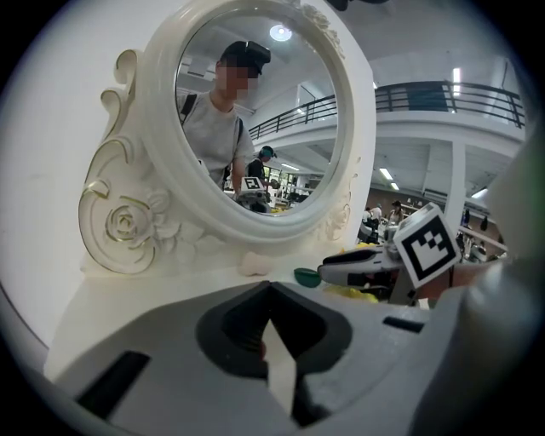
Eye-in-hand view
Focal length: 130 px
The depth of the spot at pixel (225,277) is 20 centimeters.
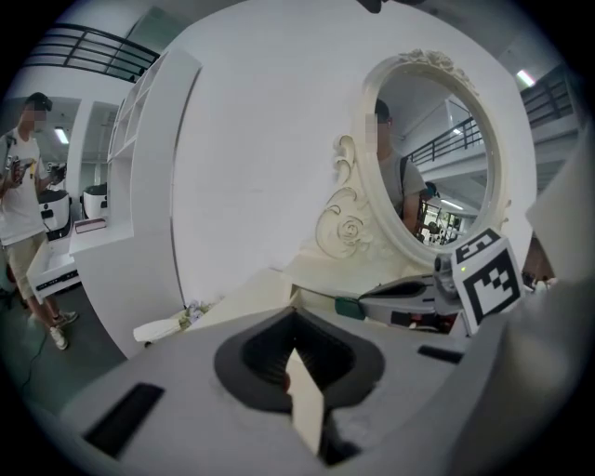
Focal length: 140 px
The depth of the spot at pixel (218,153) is 50 centimeters.
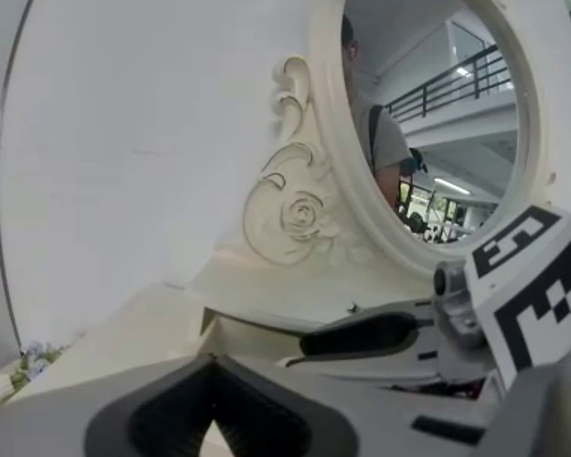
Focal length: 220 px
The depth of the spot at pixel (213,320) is 22 centimeters.
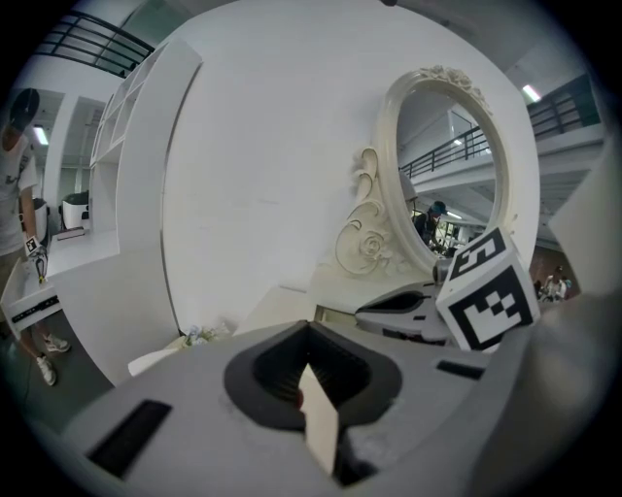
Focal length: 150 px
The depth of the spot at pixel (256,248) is 49 centimeters.
